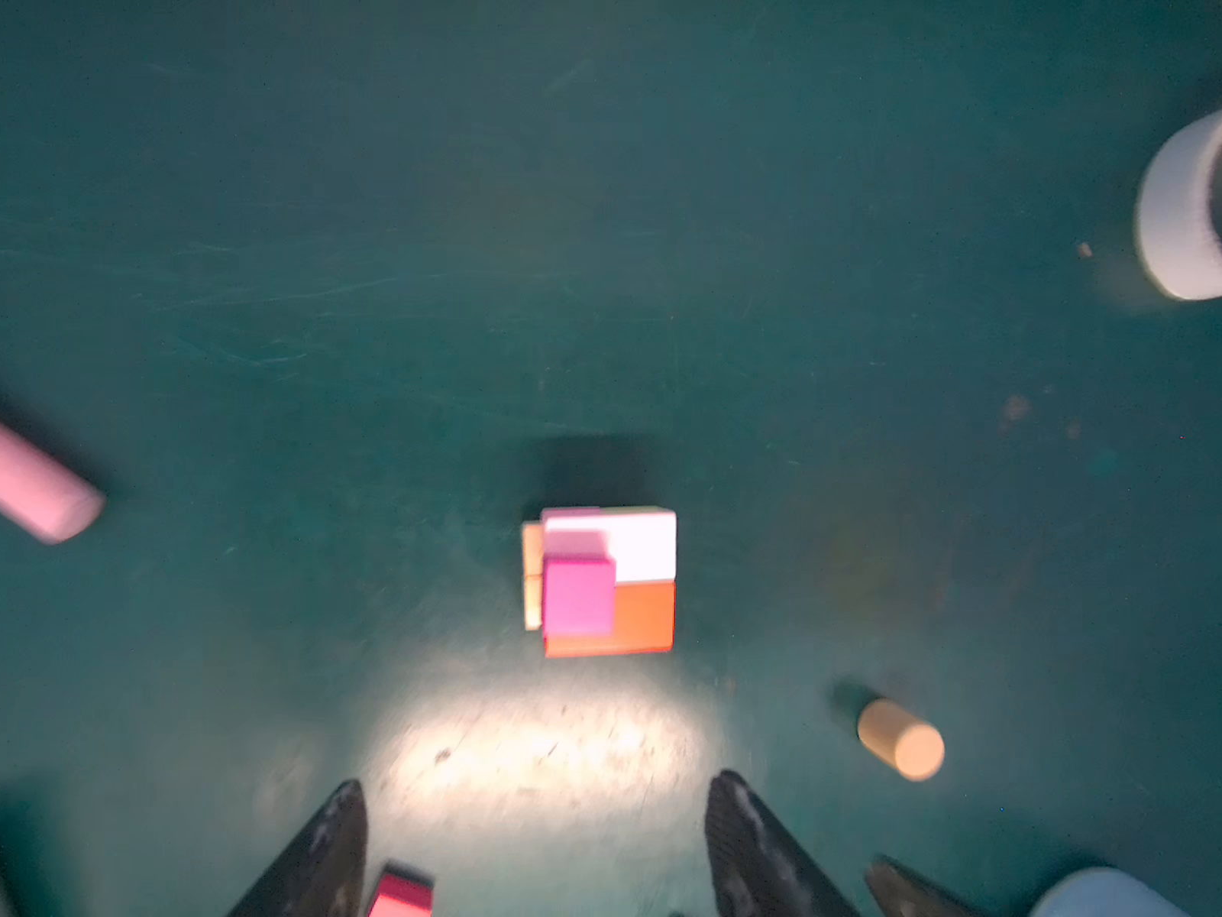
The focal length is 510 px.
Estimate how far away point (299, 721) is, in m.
0.270
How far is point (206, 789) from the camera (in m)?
0.268
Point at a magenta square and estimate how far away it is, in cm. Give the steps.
Location: (577, 578)
Endpoints: (542, 596), (614, 598)
Apparent span = √((614 - 542)² + (598 - 596)²) = 72 px
True span ≈ 3.1 cm
Depth = focal length × true span / apparent span = 510 × 3.1 / 72 = 22.0 cm
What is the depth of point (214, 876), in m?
0.273
